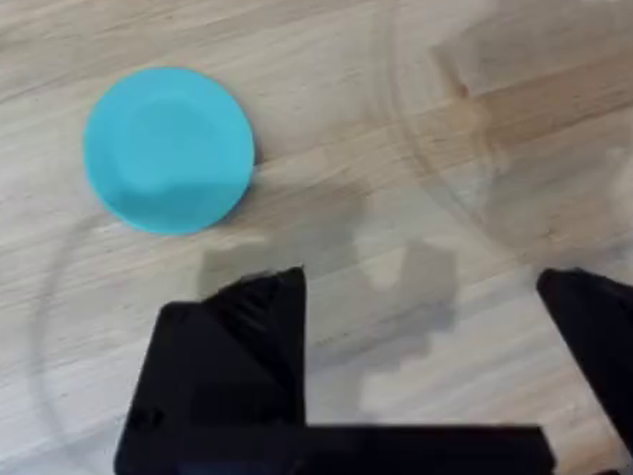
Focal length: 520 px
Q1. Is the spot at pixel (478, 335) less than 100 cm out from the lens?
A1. yes

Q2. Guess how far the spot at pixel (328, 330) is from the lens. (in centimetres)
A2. 38.5

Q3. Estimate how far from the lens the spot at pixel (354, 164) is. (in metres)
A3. 0.388

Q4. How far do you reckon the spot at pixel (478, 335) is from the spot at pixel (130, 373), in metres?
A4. 0.260

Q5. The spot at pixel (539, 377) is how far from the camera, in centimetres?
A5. 41.3

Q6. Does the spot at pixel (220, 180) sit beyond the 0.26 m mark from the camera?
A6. yes

